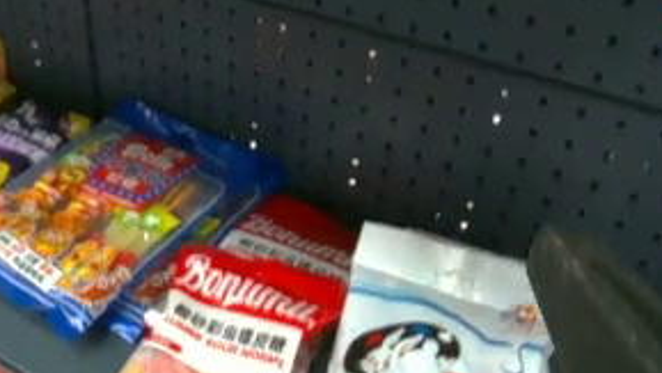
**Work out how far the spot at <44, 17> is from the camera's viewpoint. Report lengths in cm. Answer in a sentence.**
In this image, the depth of the spot at <44, 17> is roughly 73.0cm.

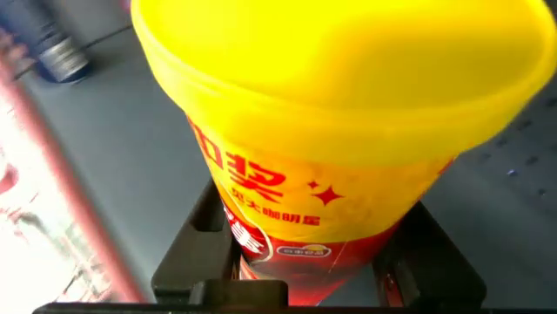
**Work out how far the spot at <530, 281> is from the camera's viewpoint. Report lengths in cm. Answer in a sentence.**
In this image, the depth of the spot at <530, 281> is roughly 22.4cm.

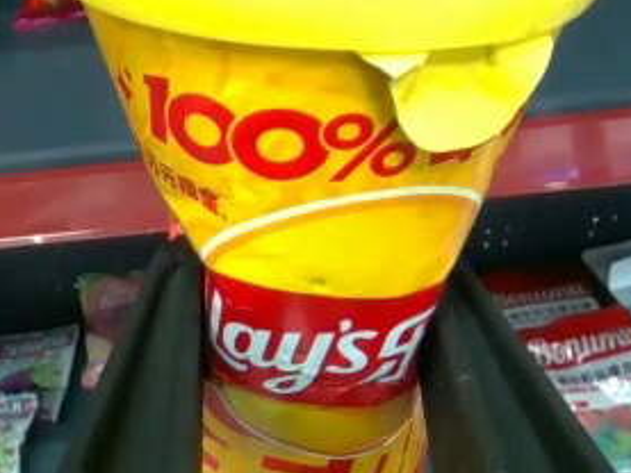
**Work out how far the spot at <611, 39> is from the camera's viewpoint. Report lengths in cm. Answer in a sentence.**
In this image, the depth of the spot at <611, 39> is roughly 45.5cm.

